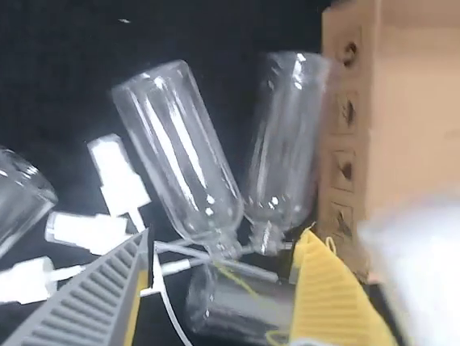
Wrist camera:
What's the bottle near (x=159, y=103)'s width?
approximately 1.6 inches
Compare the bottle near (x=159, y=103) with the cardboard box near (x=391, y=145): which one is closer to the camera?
the bottle
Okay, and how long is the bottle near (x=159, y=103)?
approximately 4.4 inches
